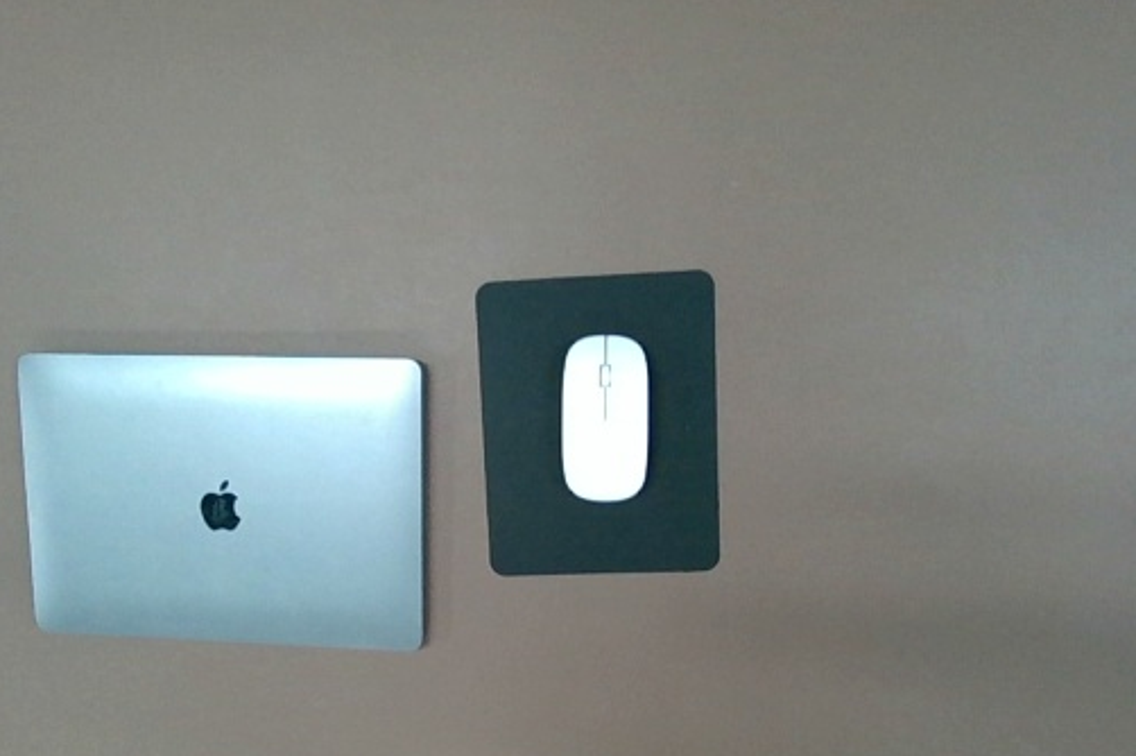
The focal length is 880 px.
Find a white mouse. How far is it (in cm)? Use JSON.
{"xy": [607, 370], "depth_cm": 60.4}
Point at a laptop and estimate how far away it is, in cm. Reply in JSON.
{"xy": [218, 499], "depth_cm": 64.6}
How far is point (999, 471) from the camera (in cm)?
59.9
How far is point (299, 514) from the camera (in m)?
0.642
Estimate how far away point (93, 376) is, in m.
0.641
